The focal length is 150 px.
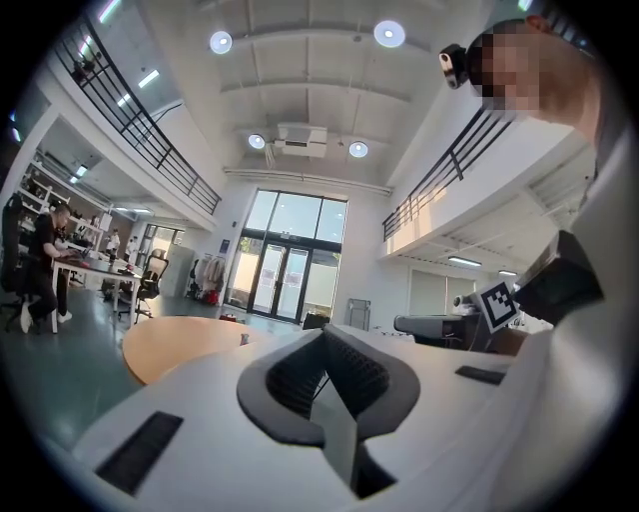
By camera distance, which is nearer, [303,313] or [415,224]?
[415,224]

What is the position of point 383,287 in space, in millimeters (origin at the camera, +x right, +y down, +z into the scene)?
(1825, 972, 4166)

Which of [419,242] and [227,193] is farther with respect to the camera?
[227,193]

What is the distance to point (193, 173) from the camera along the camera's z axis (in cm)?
320.1

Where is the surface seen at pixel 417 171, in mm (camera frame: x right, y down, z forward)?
(2306, -1980, 2987)

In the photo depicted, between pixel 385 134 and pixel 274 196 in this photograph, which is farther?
pixel 274 196

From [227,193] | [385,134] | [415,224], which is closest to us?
[415,224]

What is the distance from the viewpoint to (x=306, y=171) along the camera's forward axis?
4906mm

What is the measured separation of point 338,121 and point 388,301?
17.993 ft

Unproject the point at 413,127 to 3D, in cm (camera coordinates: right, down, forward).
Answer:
(216.5, -297.0, 257.9)

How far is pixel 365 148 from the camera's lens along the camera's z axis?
3.33m

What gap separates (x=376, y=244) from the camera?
14.706 ft

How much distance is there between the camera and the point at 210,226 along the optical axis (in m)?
4.24

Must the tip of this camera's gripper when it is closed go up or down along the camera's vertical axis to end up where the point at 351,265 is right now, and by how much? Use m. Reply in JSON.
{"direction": "down", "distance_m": 0.274}

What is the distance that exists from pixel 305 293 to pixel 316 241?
1.63 meters

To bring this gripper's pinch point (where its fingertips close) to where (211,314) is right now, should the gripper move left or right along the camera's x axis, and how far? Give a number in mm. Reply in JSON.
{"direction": "left", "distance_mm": 2671}

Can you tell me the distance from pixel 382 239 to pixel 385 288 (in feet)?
4.96

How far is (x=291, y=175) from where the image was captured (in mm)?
4561

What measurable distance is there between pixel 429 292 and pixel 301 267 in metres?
4.26

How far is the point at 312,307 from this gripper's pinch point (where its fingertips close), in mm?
4423

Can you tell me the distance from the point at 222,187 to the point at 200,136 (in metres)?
1.93

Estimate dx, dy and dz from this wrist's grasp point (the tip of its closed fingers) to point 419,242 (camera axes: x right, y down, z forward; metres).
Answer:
(1.855, -0.276, 2.450)

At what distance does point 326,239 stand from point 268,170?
3053 millimetres

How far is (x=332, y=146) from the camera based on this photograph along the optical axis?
4.36 metres

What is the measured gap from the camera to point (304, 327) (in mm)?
3616

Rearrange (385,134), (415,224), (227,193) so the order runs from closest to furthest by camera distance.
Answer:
(415,224) < (385,134) < (227,193)

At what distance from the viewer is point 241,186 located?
4869mm
